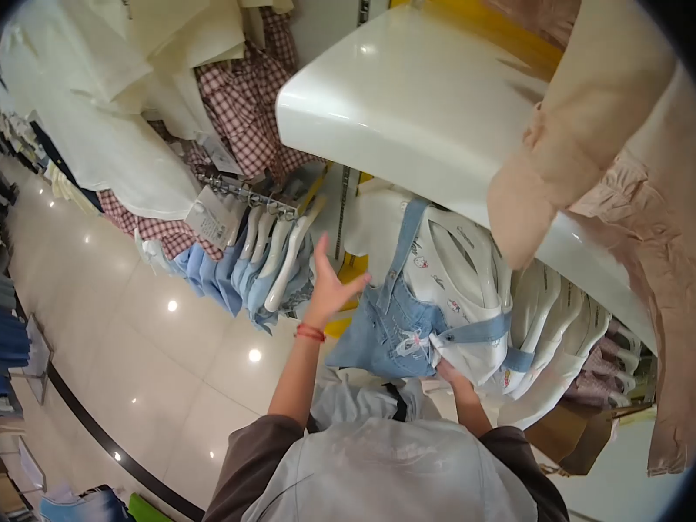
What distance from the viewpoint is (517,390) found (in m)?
0.328

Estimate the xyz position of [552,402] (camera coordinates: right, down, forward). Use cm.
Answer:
(35.4, 23.1, 30.5)

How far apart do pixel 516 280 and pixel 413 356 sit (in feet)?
0.832

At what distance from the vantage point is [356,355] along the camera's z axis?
688 mm

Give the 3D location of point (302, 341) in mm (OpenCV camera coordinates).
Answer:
(-70, 126, 400)

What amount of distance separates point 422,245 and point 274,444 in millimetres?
347

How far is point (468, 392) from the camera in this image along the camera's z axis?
0.424 meters

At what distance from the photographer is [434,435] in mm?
255

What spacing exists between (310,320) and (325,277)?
2.84 inches

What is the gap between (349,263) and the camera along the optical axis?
130.7 cm

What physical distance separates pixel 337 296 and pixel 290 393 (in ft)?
0.551

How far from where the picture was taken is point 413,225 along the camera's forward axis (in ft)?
1.255

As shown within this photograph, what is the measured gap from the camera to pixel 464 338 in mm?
387

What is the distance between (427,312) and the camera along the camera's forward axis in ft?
1.460

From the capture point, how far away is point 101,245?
4.883 ft

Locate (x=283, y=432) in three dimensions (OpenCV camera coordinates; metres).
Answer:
(-0.084, 0.229, 0.297)
